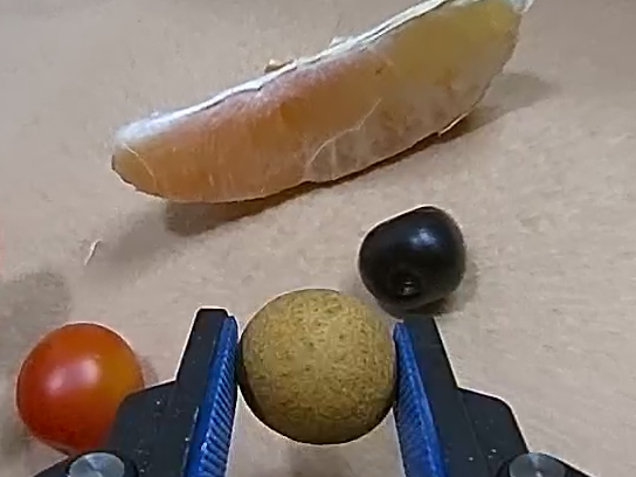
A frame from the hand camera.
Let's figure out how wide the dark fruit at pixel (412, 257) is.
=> around 24 mm
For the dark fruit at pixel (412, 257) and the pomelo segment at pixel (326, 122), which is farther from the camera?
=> the pomelo segment
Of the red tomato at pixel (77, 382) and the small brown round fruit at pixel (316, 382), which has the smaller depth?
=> the small brown round fruit
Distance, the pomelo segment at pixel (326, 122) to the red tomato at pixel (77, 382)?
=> around 88 mm
